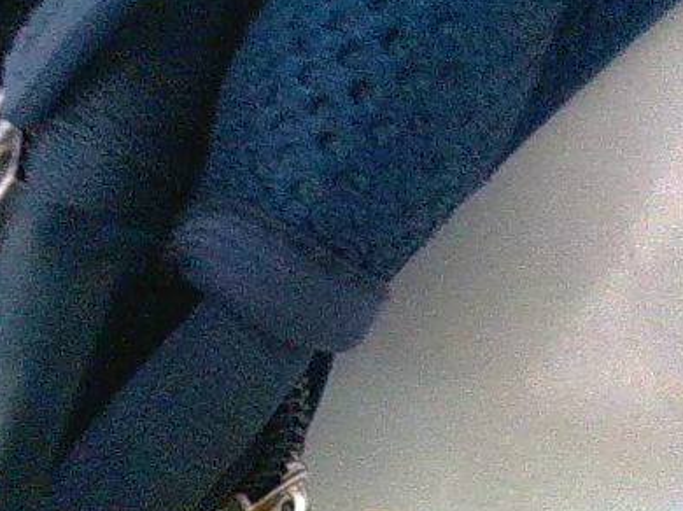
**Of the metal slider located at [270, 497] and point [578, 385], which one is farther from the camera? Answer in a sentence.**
Depth comparison of point [578, 385] and the metal slider located at [270, 497]: the farther is point [578, 385].

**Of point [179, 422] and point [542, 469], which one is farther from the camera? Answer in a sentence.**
Depth comparison of point [542, 469] and point [179, 422]: the farther is point [542, 469].

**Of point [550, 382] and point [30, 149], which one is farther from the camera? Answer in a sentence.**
Depth comparison of point [30, 149] and point [550, 382]: the farther is point [550, 382].

